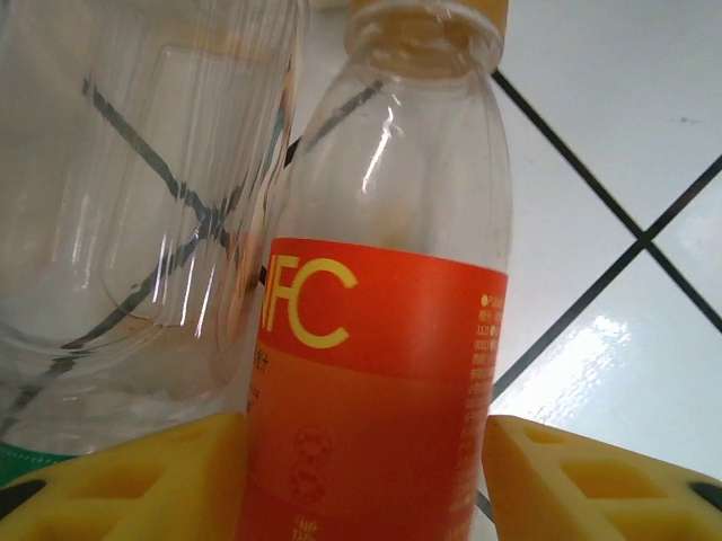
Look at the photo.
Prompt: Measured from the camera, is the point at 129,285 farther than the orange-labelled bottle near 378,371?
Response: Yes

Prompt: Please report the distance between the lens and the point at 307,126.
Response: 13.9 centimetres

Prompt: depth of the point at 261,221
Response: 13.8 centimetres

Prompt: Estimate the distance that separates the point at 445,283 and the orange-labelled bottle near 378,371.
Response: 2.0 centimetres

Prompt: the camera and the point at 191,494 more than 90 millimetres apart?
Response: No

